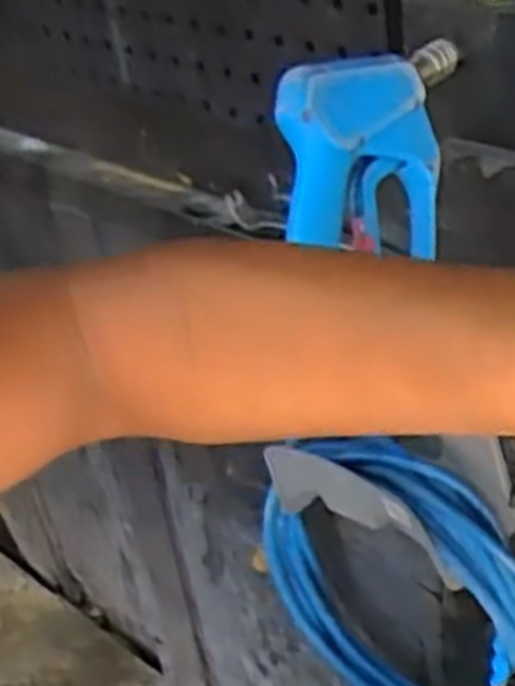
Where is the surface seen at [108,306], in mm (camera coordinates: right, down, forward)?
(-55, -13, 396)

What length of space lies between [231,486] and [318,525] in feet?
0.657

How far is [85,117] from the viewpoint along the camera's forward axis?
131.8 centimetres

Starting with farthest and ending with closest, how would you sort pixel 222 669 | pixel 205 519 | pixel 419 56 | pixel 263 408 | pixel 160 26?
pixel 222 669, pixel 205 519, pixel 160 26, pixel 419 56, pixel 263 408

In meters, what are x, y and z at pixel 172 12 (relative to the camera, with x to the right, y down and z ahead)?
(-0.081, -0.320, 1.061)

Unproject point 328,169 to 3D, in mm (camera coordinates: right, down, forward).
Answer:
(49, -118, 723)

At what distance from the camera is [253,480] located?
1408 millimetres

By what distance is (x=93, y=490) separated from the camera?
6.234ft

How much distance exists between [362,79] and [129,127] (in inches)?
23.43

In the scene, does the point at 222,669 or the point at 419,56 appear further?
the point at 222,669

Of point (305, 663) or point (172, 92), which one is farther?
point (305, 663)

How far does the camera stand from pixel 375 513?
3.259ft

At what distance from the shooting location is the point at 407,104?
71.7 centimetres

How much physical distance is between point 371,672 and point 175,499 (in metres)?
0.487

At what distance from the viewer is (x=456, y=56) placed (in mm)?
767

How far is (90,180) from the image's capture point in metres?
1.289

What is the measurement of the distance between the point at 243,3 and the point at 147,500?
3.100 feet

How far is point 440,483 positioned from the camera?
98.6 centimetres

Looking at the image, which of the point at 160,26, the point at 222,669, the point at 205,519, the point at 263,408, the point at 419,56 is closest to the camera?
the point at 263,408

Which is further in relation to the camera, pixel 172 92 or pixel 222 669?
pixel 222 669

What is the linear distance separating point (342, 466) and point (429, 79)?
0.382 m

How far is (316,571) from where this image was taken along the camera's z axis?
1244 millimetres

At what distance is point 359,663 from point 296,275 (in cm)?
99.6
